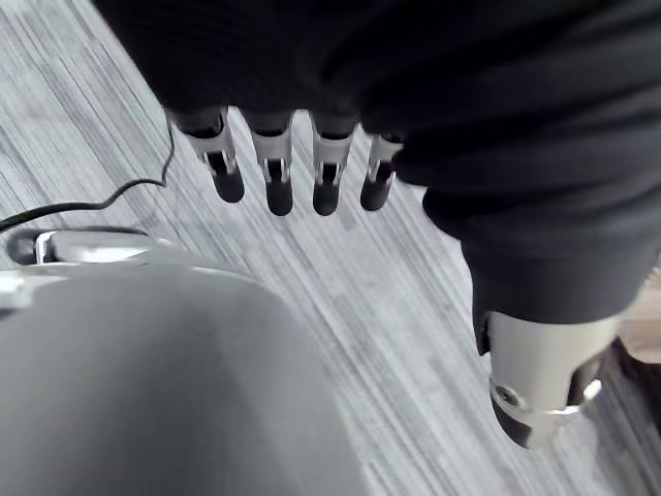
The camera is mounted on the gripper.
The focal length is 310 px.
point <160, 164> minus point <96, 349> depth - 34.0 centimetres
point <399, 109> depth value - 6.1 centimetres
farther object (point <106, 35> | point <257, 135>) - Point <106, 35>
